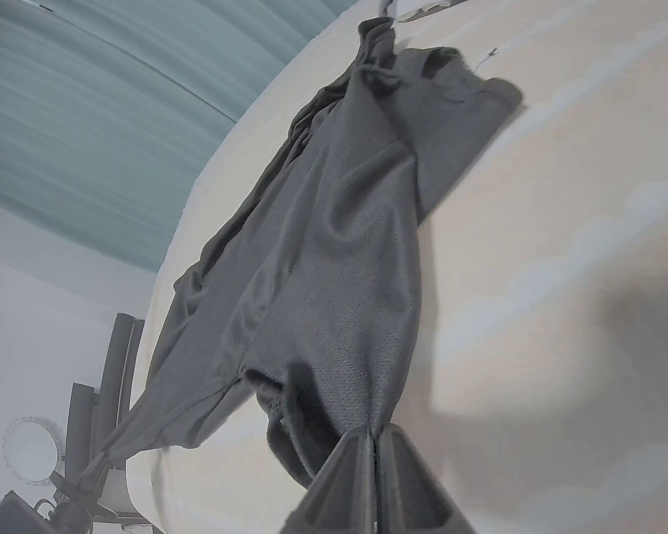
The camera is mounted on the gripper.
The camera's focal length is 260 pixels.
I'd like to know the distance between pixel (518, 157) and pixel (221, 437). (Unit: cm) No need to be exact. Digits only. 28
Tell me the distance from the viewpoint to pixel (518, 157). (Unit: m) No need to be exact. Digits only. 0.10
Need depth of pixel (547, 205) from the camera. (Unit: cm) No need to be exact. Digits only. 8
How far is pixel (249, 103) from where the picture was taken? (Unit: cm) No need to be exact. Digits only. 134
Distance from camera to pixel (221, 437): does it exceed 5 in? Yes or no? Yes
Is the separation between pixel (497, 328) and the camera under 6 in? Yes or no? Yes
